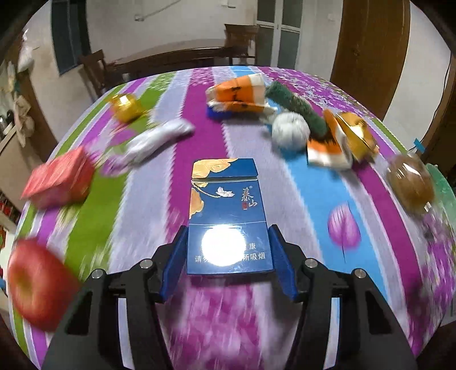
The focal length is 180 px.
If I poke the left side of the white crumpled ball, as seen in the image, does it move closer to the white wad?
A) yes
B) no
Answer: B) no
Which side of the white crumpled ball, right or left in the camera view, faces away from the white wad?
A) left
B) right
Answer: B) right
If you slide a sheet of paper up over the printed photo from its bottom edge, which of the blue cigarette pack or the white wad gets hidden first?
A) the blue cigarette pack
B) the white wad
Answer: A) the blue cigarette pack
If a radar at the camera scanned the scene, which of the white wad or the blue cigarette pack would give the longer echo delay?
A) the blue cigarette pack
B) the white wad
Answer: B) the white wad
